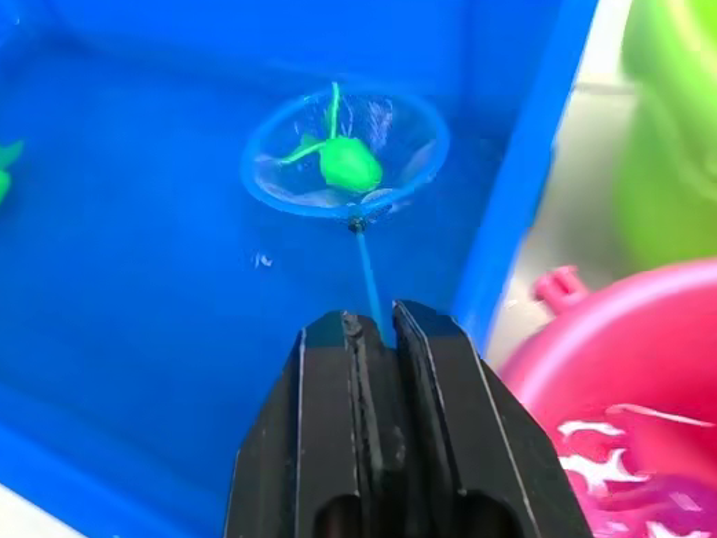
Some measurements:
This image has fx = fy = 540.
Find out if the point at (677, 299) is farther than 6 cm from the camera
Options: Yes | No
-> Yes
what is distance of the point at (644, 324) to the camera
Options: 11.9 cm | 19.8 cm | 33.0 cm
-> 11.9 cm
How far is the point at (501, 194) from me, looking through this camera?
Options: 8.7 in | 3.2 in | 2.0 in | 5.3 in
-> 5.3 in
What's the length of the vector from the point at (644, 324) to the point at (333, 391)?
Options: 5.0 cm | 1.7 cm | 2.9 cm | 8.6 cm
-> 8.6 cm
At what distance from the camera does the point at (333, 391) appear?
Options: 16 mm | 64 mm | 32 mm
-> 64 mm
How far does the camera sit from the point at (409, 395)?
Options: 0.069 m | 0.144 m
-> 0.069 m
